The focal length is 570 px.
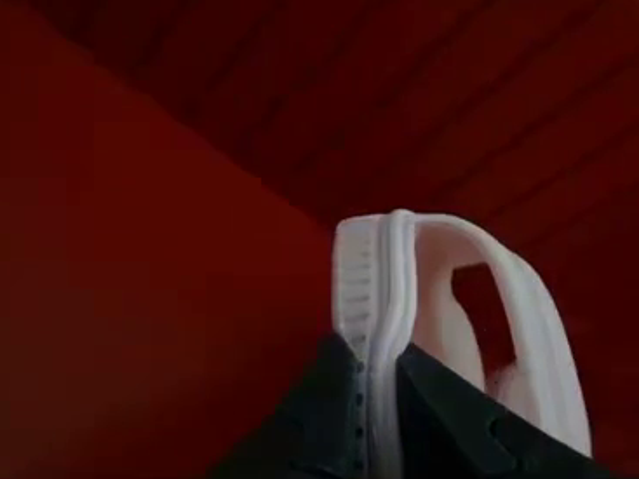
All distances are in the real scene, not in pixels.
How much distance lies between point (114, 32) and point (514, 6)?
186mm

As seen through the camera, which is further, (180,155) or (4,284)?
(180,155)

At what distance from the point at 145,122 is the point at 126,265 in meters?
0.088

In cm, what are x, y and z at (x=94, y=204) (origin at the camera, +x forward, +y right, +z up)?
(24.2, -9.6, 1.5)

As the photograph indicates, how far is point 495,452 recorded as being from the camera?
0.202 ft

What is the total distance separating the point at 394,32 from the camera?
25.9 cm

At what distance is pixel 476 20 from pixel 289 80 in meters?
0.091

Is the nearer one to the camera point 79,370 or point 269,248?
point 79,370

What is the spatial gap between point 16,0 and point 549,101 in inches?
10.16

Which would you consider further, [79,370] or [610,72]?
[610,72]

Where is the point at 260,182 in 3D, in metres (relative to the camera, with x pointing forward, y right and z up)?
(0.324, -0.034, 0.032)

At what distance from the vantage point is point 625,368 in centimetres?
36.9

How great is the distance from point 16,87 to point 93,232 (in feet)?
0.244

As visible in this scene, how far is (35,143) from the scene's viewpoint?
0.239 m

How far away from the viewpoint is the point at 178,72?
289 millimetres

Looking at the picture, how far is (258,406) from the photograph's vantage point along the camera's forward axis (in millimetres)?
241

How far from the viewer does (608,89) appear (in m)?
0.260

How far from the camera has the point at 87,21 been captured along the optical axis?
27.8cm

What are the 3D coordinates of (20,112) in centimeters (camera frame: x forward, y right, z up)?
(24.2, -12.7, 5.4)

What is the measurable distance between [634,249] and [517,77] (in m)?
0.128

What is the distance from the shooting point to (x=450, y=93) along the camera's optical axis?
0.275m
